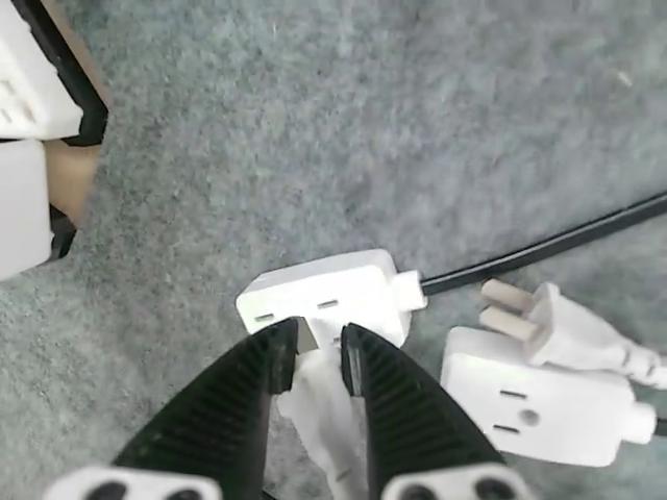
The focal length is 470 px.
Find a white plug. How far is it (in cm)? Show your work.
Location: (549, 414)
Edge pixels: (442, 372), (646, 442)
Apparent size = √((646 − 442)² + (442 − 372)²) = 216 px
Real size ≈ 6.0 cm
Distance from the camera = focal length × real size / apparent size = 470 × 6.0 / 216 = 13.1 cm
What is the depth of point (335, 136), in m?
0.138
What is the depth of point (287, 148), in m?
0.143
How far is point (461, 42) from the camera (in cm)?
12.0
